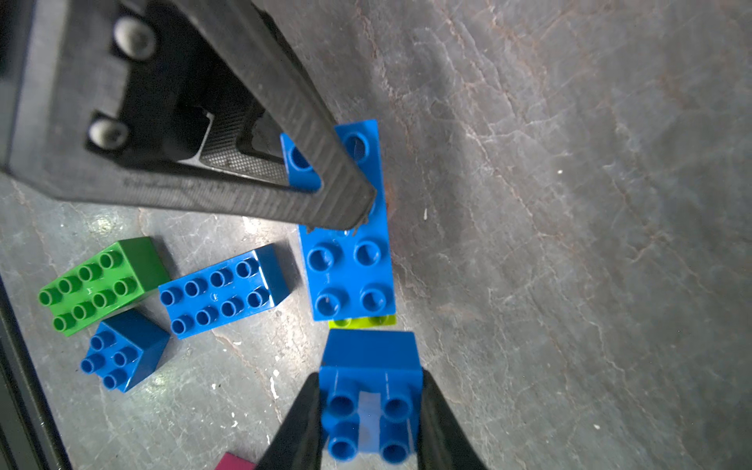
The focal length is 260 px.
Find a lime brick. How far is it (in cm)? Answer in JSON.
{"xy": [113, 279], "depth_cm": 15.3}
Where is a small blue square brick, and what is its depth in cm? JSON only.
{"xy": [129, 341], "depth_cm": 15.6}
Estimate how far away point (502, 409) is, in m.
0.156
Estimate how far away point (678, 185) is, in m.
0.133
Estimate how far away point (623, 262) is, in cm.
14.0
